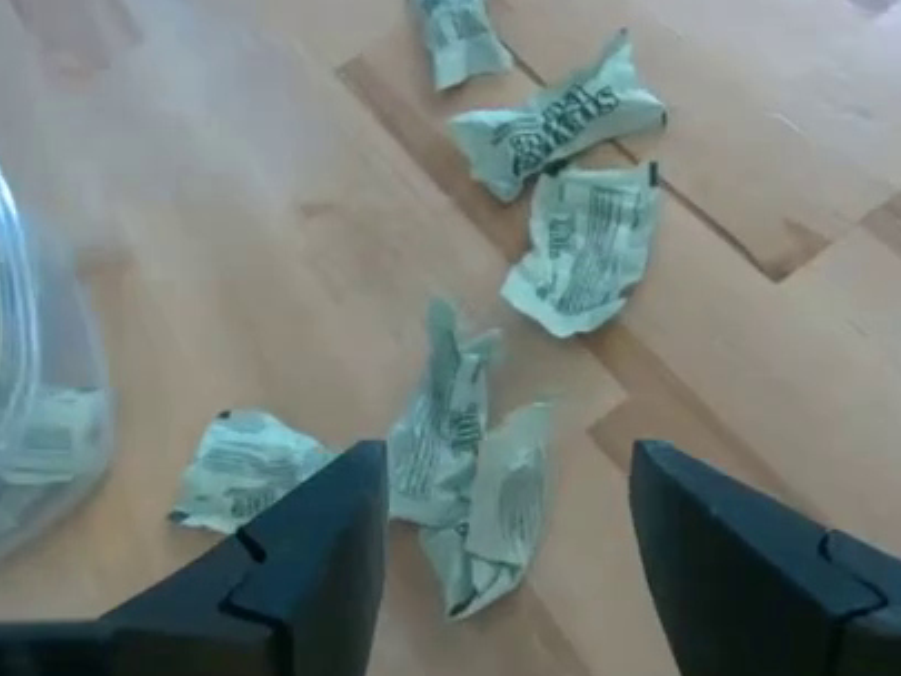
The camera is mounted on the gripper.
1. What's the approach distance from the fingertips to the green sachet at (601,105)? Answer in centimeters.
10.5
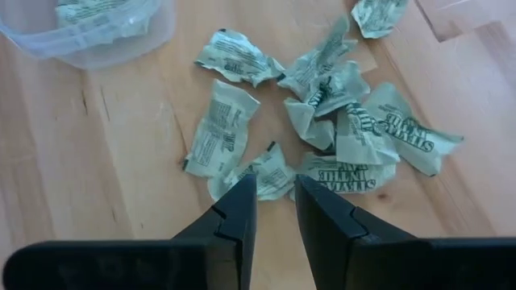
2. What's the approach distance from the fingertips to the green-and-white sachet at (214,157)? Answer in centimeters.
4.6
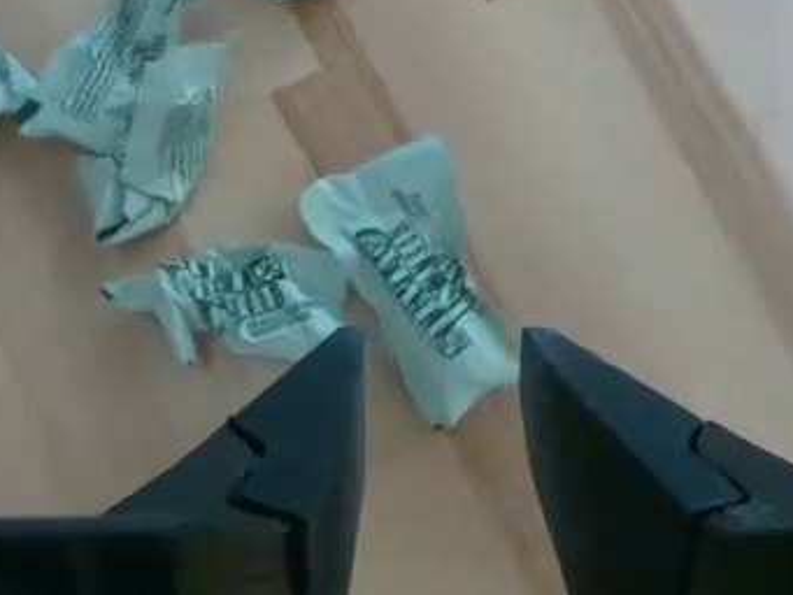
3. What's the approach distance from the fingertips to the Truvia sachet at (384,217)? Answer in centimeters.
5.9
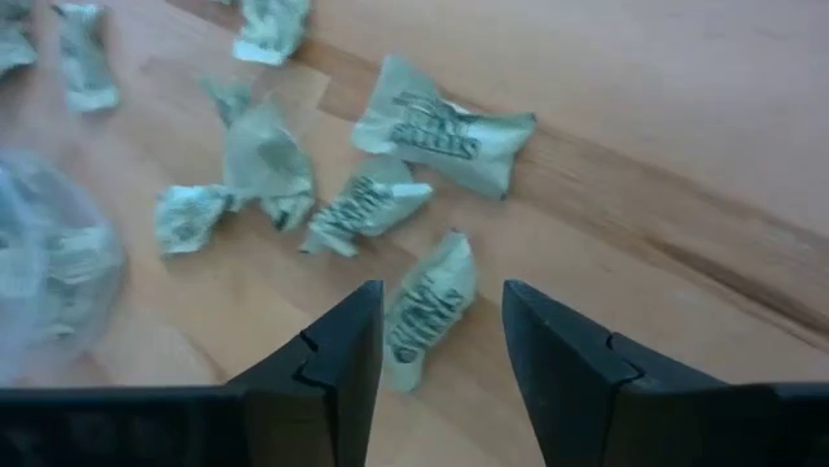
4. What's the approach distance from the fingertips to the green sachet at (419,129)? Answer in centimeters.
4.8
